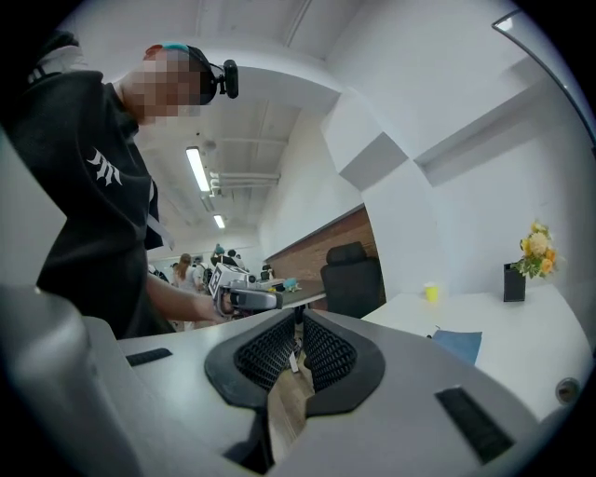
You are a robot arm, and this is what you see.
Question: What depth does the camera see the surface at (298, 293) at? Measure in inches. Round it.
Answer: ~60in

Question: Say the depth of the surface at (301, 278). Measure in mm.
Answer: ~2602mm

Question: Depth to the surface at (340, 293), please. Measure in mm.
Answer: ~1117mm

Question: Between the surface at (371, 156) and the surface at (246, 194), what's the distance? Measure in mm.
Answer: ~3381mm

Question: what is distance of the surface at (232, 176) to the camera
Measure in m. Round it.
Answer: ~2.30m

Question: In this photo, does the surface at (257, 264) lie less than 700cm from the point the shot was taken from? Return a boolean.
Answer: True

